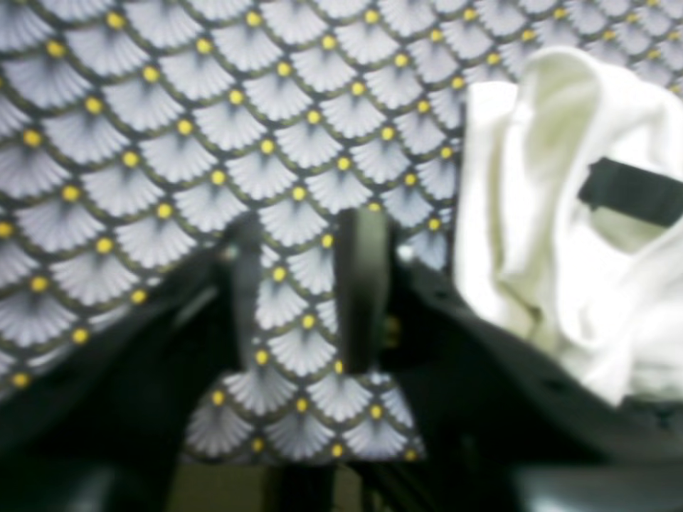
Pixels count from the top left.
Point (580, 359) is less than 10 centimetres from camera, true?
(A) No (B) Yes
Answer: (A) No
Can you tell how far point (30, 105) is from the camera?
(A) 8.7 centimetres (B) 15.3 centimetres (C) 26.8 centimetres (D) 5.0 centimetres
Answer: (B) 15.3 centimetres
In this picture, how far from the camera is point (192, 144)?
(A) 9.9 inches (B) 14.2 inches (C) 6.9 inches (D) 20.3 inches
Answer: (C) 6.9 inches
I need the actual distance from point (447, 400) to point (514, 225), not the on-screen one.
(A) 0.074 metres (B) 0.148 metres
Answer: (B) 0.148 metres
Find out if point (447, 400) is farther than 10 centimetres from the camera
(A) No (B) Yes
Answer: (A) No
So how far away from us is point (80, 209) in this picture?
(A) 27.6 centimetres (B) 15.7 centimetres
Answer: (B) 15.7 centimetres
